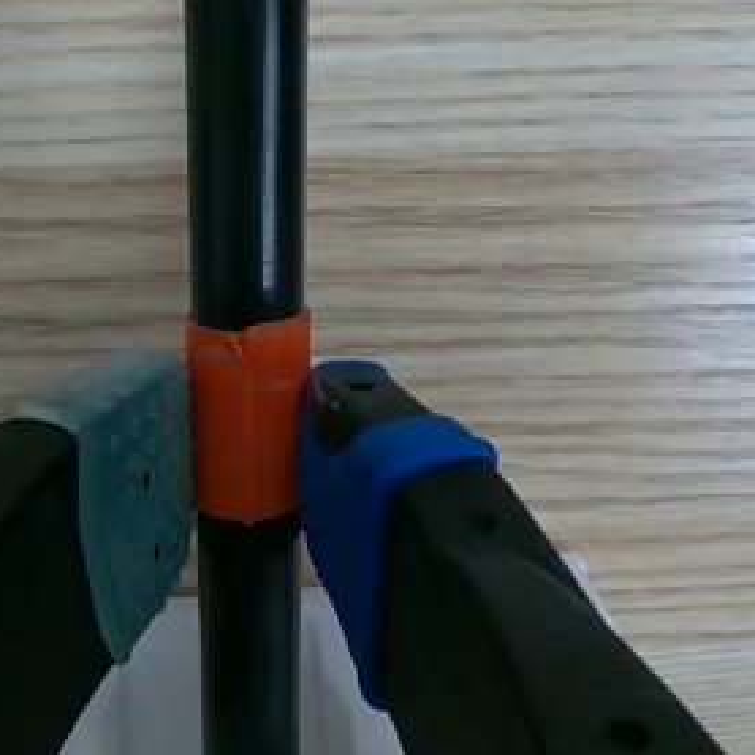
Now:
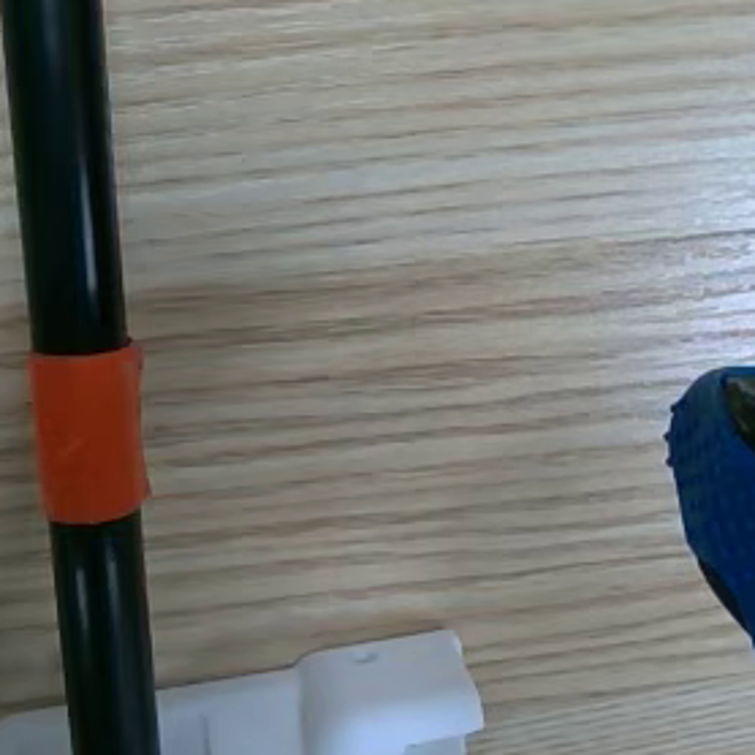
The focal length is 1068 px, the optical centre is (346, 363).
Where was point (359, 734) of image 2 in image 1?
hidden
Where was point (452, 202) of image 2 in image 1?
[628, 86]
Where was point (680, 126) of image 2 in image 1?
out of view
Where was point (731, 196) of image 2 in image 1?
out of view
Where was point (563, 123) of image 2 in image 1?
out of view
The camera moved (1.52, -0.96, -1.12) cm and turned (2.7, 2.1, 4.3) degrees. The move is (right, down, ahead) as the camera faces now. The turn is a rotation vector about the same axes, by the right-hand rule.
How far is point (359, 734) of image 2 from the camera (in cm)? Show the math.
In image 1: hidden, so can't triangulate
Depth ~ 16.9 cm
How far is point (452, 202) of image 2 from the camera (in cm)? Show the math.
In image 1: (628, 86)
Lens distortion: small
With the camera's turn undone = (628, 86) rotated by (-2.7, -2.1, -4.3) degrees = (564, 123)
Parallax in x = 564 - 452 = 112 px
Pixels from centre = 564 - 346 = 218 px
Depth = (focal length * move right - pixels from centre * move ahead) / parallax = (1068 * 1.52 - 218 * (-1.12)) / 112 = (1623.36 - (-244.16)) / 112 = 1867.52 / 112 = 16.7 cm
